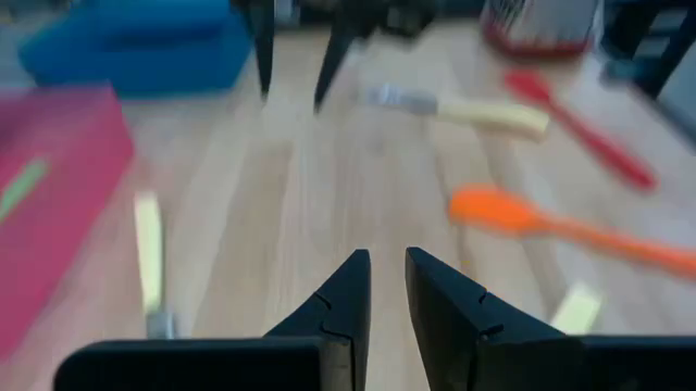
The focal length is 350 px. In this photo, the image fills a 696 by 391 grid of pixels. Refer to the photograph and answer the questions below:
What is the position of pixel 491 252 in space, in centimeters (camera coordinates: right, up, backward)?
(10.3, -3.9, -25.8)

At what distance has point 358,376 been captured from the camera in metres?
0.07

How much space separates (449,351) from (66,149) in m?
0.33

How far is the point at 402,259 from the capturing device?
260mm

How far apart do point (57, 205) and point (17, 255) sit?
0.05 meters

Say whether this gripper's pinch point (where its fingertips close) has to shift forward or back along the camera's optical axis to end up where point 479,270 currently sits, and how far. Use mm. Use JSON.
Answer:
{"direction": "forward", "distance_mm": 139}

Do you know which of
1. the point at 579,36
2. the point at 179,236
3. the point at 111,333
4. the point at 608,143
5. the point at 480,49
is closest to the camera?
the point at 111,333

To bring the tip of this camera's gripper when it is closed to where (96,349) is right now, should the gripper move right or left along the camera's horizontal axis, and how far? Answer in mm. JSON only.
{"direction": "left", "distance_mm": 36}

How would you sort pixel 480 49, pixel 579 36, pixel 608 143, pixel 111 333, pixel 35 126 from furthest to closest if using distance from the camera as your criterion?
pixel 480 49, pixel 579 36, pixel 35 126, pixel 608 143, pixel 111 333

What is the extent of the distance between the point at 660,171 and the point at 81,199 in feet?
1.62

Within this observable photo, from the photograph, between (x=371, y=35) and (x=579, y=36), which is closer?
(x=371, y=35)

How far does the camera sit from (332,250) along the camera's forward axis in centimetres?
27.0

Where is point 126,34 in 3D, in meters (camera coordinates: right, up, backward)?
(-0.351, 0.259, -0.546)

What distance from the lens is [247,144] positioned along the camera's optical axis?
368 mm

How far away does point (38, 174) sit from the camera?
0.26 metres

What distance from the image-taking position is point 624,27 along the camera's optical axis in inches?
21.31

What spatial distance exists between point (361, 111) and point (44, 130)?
345 mm

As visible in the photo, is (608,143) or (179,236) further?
(608,143)

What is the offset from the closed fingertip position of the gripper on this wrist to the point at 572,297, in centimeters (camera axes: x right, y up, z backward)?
(12.8, -4.2, -10.8)

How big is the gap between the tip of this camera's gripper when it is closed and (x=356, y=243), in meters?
0.16

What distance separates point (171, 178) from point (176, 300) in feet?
0.46

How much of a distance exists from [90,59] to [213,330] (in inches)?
14.49

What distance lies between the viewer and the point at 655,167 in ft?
0.99

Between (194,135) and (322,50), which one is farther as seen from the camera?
(322,50)

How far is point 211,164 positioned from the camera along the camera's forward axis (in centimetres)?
35.1

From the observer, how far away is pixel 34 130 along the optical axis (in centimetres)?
37.6

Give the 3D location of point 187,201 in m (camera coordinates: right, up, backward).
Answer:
(-0.148, -0.002, -0.318)
